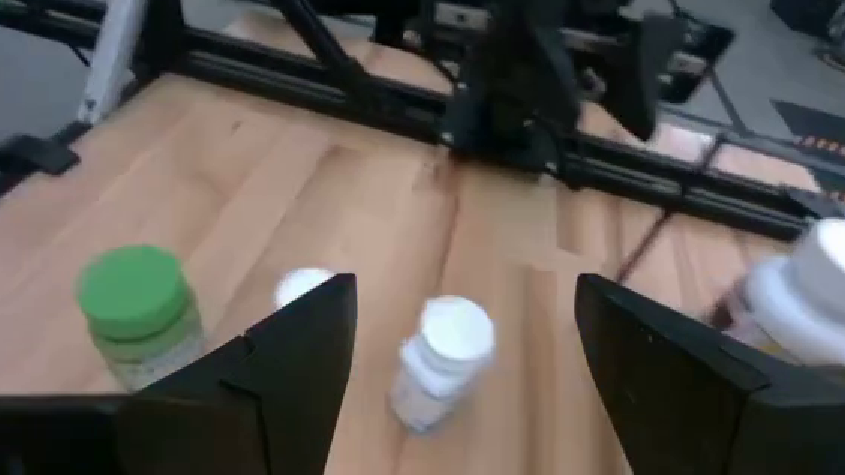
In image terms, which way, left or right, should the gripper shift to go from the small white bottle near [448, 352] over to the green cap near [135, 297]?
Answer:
Left.
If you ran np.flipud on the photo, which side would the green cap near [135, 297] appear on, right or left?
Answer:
Left.
